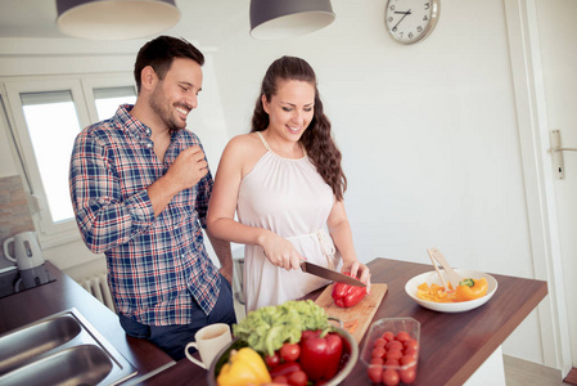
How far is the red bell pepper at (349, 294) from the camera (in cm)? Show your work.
Edge pixels: (332, 294), (367, 294)
True span ≈ 10.8 cm
Apparent span = 367 - 332 = 35 px
Focal length ≈ 420 px
Distance from the camera = focal length × true span / apparent span = 420 × 10.8 / 35 = 129.6 cm
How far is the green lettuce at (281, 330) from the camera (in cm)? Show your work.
Edge pixels: (242, 340), (323, 308)
True span ≈ 18.3 cm
Apparent span = √((323 - 242)² + (340 - 308)²) = 87 px
Distance from the camera = focal length × true span / apparent span = 420 × 18.3 / 87 = 88.3 cm
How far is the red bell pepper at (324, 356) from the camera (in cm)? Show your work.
Edge pixels: (317, 331), (317, 382)
True span ≈ 10.1 cm
Apparent span = 382 - 331 = 51 px
Distance from the camera = focal length × true span / apparent span = 420 × 10.1 / 51 = 83.2 cm
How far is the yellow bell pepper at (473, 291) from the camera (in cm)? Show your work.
Edge pixels: (455, 289), (488, 289)
True span ≈ 9.4 cm
Apparent span = 488 - 455 = 33 px
Distance from the camera = focal length × true span / apparent span = 420 × 9.4 / 33 = 119.6 cm
